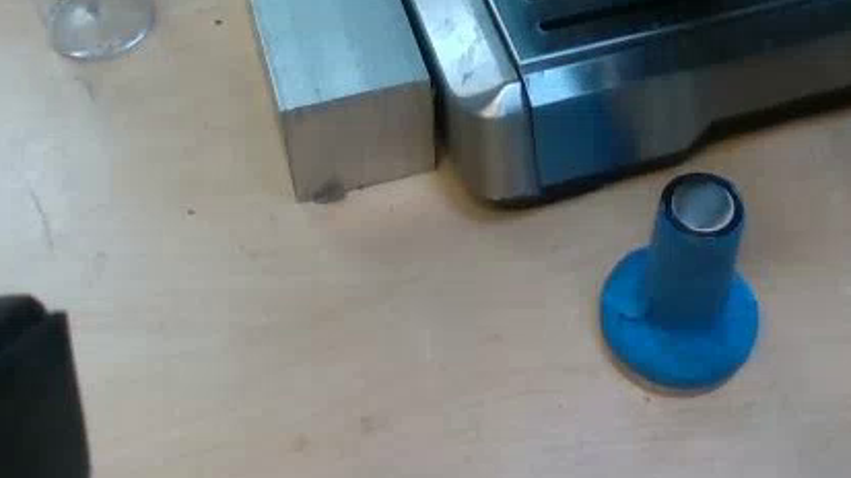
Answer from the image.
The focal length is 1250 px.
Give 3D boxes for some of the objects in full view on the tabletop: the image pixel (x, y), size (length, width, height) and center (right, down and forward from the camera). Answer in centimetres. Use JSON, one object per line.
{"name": "blue plastic tamper", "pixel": [676, 312], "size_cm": [4.9, 3.6, 6.9], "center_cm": [7.9, 1.6, 38.1]}

